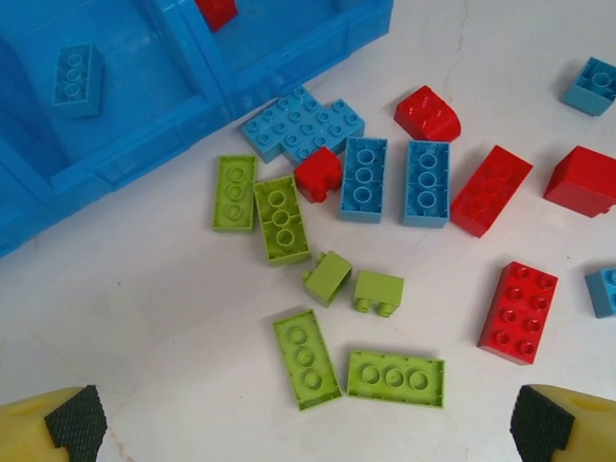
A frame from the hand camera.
Operator: If you extend the line from the lime green brick @ (314,382) through the small light-blue hard-plastic lego brick @ (427,171) beyond the small light-blue hard-plastic lego brick @ (427,171), does it keep heading right or left horizontally? Format: JSON
Robot: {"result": "right"}
Operator: Suppose you stand behind the camera facing the same way. Which shoulder, right or left, is the small light-blue hard-plastic lego brick @ (427,171) closer to? Format: JSON
Robot: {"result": "right"}
Operator: If someone said the camera shows the light blue brick @ (362,205) on the gripper's right, would you disagree or agree? Format: JSON
Robot: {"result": "agree"}
